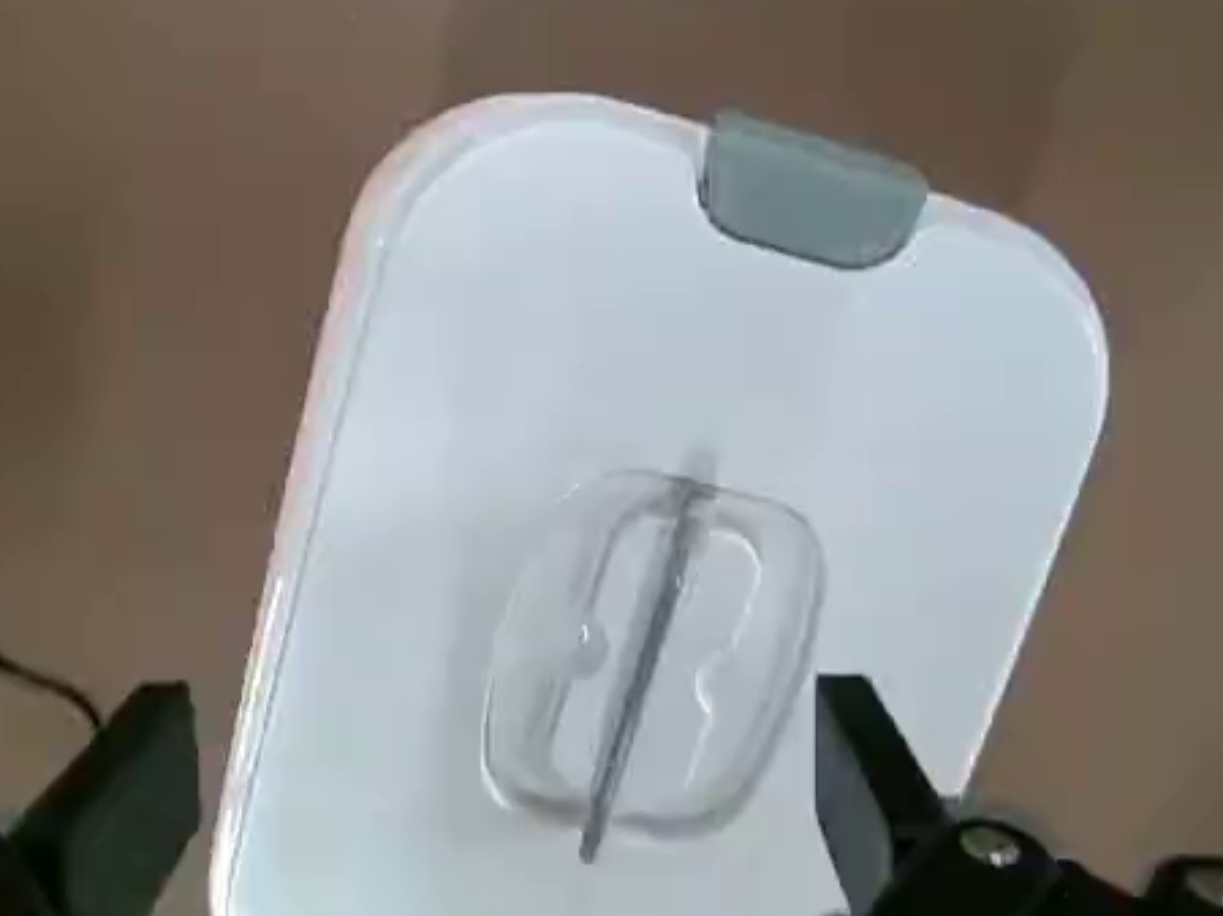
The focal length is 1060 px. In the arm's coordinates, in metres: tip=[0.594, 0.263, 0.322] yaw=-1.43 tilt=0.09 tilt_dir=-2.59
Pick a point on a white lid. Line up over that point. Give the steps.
White lid: at (542, 338)
Spot straight below the gripper: (524, 395)
Offset right in the image ≈ 0.005 m
Offset up in the image ≈ 0.017 m
Image right, in the arm's axes = (cos(yaw), sin(yaw)) = (cos(-1.43), sin(-1.43)) = (0.140, -0.990)
Image up, in the arm's axes = (-sin(yaw), cos(yaw)) = (0.990, 0.140)
Move = offset right × image right + offset up × image up = 0.005 × (0.140, -0.990) + 0.017 × (0.990, 0.140) = (0.018, -0.003) m
Target = tip + move = (0.594, 0.263) + (0.018, -0.003) = (0.612, 0.260) m
Distance to move = √(0.018² + (-0.003)²) = 0.018 m
Lined up before the move (within 0.02 m)? 0.018 < 0.02, so yes
